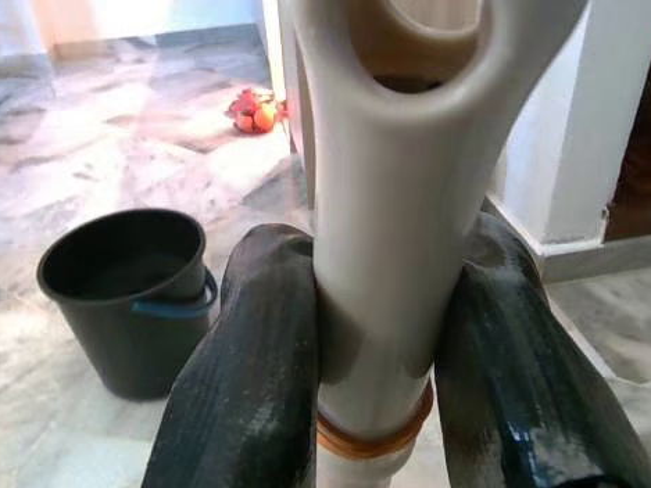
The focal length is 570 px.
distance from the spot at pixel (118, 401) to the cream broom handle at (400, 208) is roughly one hundred eleven centimetres
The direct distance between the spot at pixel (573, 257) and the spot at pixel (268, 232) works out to one hundred twenty-one centimetres.
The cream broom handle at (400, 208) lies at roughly six centimetres from the camera.
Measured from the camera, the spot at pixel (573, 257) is one hundred eighteen centimetres away.
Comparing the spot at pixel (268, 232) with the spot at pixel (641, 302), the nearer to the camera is the spot at pixel (268, 232).
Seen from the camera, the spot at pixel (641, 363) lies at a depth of one hundred three centimetres.
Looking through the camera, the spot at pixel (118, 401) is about one hundred six centimetres away.
